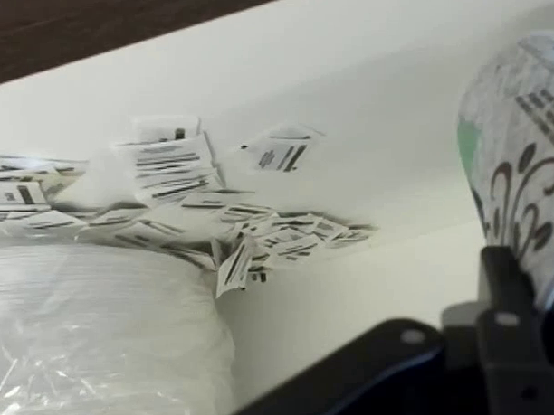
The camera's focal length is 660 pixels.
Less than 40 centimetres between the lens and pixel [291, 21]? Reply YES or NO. YES.
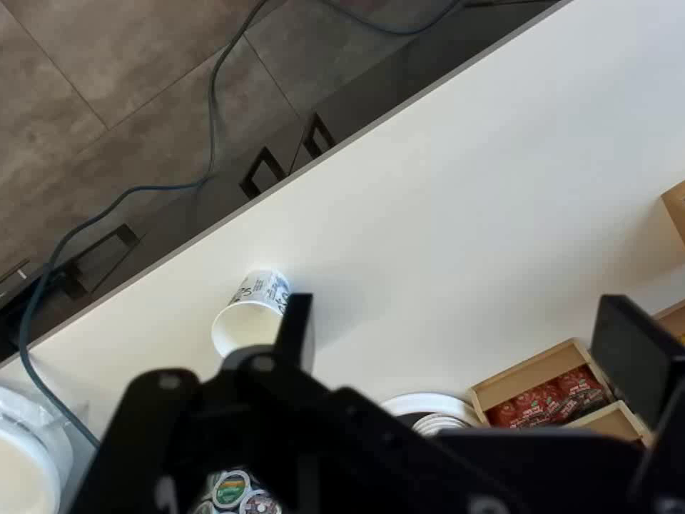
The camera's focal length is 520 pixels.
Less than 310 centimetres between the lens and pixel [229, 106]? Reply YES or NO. YES.
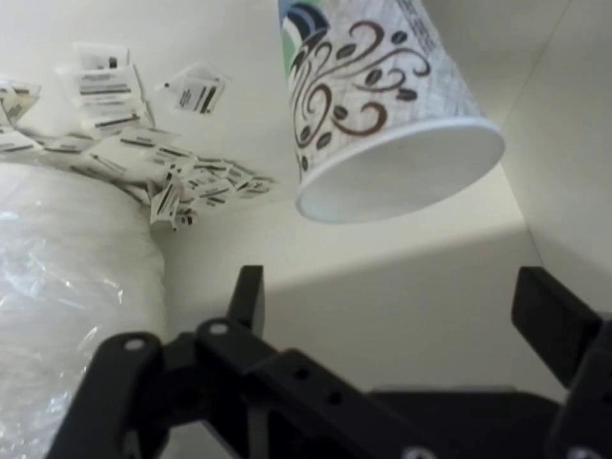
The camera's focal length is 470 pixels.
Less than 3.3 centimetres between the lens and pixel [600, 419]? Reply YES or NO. NO.
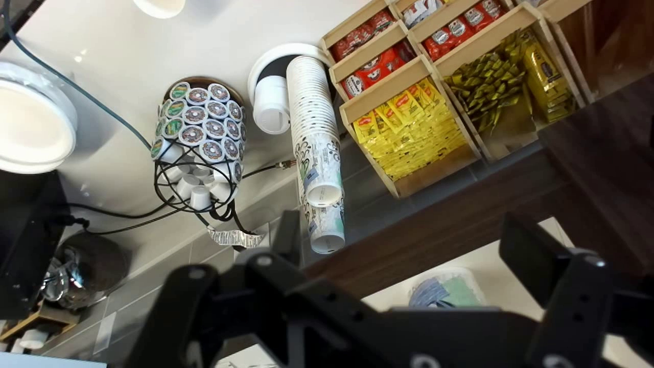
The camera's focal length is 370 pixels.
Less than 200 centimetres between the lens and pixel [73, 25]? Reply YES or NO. YES.
